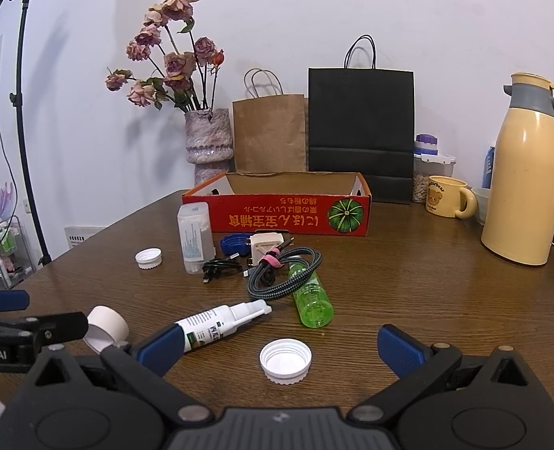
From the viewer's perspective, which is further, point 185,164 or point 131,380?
point 185,164

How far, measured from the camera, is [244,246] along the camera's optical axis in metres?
0.417

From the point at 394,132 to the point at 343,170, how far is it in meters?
0.156

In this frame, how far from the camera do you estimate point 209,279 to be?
365 mm

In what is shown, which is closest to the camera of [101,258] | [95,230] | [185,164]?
[101,258]

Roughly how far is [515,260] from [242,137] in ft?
2.328

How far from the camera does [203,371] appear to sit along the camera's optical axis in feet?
0.730

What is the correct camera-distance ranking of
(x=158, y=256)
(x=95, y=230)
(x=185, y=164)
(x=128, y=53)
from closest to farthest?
1. (x=158, y=256)
2. (x=128, y=53)
3. (x=185, y=164)
4. (x=95, y=230)

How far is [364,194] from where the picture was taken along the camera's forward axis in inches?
19.64

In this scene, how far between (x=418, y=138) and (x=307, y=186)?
30.2 cm

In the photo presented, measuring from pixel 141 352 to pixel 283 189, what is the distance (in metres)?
0.640

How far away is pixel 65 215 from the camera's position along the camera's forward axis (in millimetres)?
1171

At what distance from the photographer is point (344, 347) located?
0.244 metres

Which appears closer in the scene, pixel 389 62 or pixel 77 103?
pixel 389 62

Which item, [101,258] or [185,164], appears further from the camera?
[185,164]

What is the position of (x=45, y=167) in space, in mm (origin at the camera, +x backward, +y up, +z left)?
(-1109, 319, 1131)

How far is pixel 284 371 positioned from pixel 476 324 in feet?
0.695

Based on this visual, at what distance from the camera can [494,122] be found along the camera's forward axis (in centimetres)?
63.5

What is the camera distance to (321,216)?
48.5 cm

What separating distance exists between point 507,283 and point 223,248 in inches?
16.35

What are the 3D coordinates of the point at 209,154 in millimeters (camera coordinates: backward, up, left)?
(-759, 189, 177)

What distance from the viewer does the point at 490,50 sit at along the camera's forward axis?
0.563m

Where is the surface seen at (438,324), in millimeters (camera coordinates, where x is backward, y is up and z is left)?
(-258, -98, -166)
